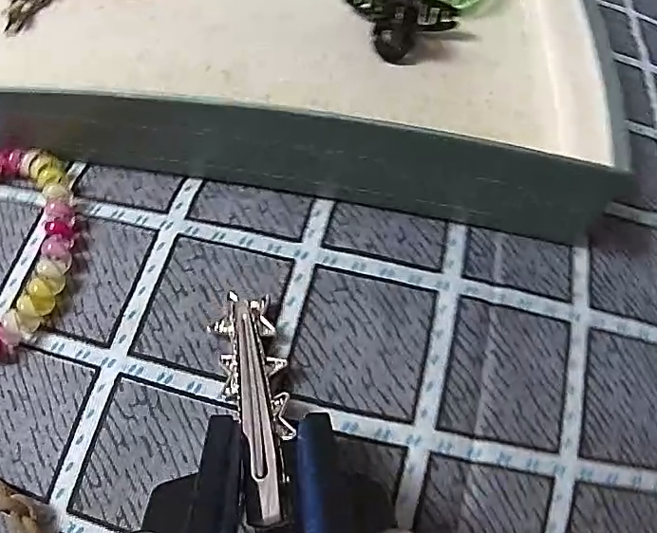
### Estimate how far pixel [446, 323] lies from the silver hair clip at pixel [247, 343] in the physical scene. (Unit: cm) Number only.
5.1

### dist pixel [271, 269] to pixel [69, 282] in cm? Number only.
5.6

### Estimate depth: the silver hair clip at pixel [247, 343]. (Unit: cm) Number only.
13.8

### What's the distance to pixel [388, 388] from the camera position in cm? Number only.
13.9

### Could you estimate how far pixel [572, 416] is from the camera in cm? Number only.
13.7

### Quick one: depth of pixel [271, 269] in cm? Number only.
15.4

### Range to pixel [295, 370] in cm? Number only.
14.0

